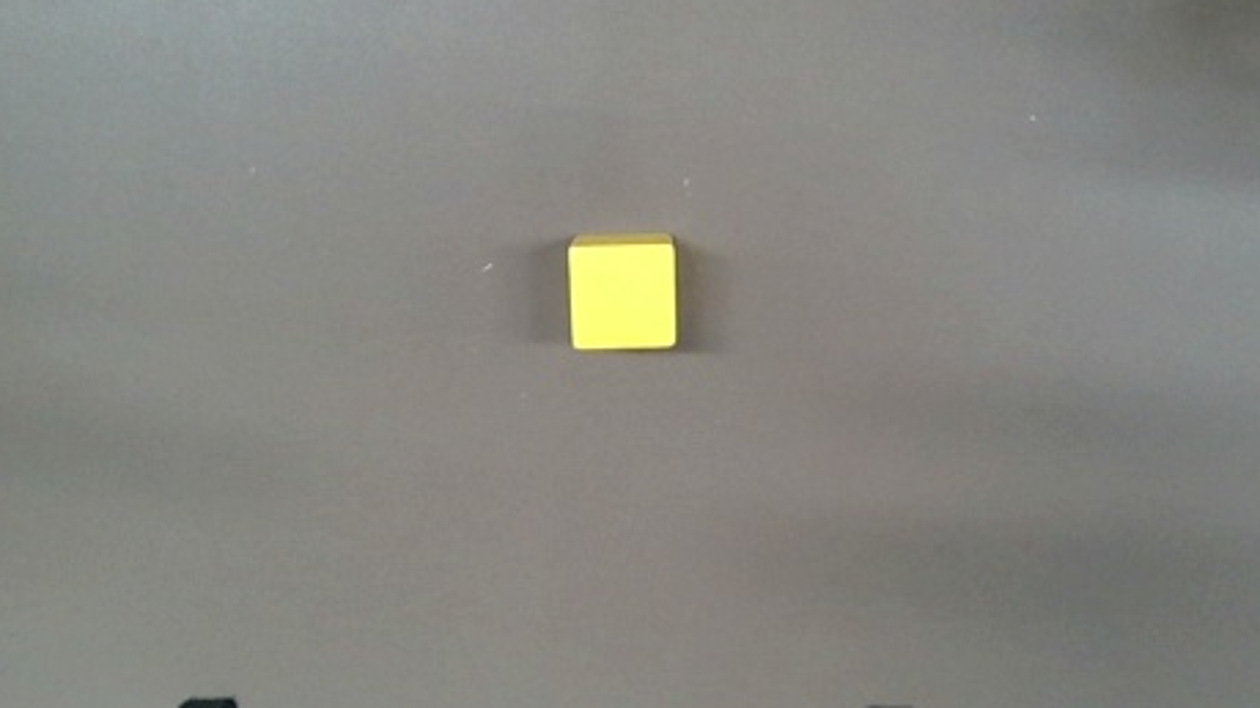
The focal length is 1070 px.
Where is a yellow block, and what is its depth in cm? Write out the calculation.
Location: (621, 273)
Edge pixels: (621, 238), (625, 350)
Apparent span = sqrt((625 - 621)**2 + (350 - 238)**2) = 112 px
Actual span ~ 5.3 cm
Distance from the camera = focal length * actual span / apparent span = 1070 * 5.3 / 112 = 50.6 cm
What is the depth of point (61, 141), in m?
0.550
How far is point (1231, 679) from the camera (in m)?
0.586
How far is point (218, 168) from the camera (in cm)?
54.9
